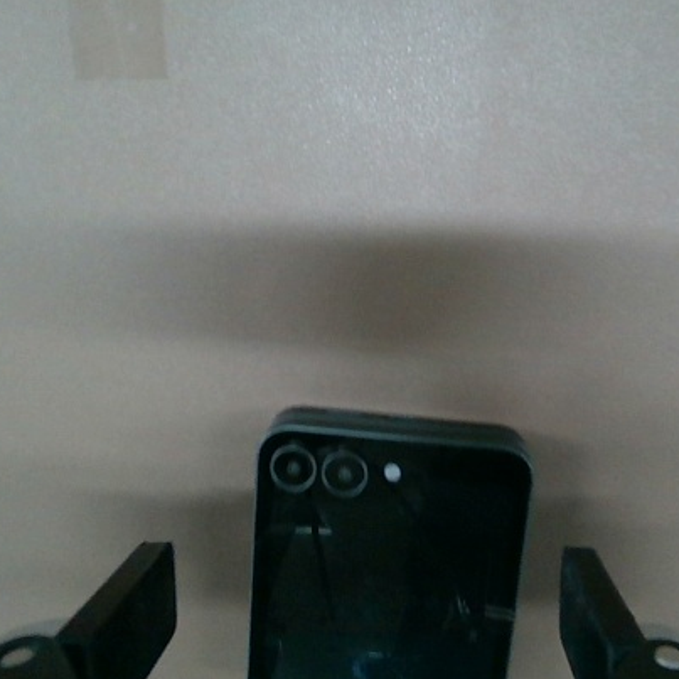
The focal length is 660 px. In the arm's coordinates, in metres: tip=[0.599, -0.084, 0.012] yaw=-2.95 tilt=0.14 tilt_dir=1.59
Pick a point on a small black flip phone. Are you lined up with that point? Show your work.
Small black flip phone: at (388, 577)
Spot straight below the gripper: (370, 559)
Error right in the image ≈ 0.004 m
Error up in the image ≈ -0.006 m
Image right, in the arm's axes = (cos(yaw), sin(yaw)) = (cos(-2.95), sin(-2.95)) = (-0.982, -0.190)
Image up, in the arm's axes = (-sin(yaw), cos(yaw)) = (0.190, -0.982)
Move = error right × image right + error up × image up = 0.004 × (-0.982, -0.190) + (-0.006) × (0.190, -0.982) = (-0.005, 0.005) m
Target = tip + move = (0.599, -0.084) + (-0.005, 0.005) = (0.594, -0.079) m
Length of the move = √((-0.005)² + 0.005²) = 0.007 m
Lined up (within 0.02 m)? 0.007 < 0.02, so yes
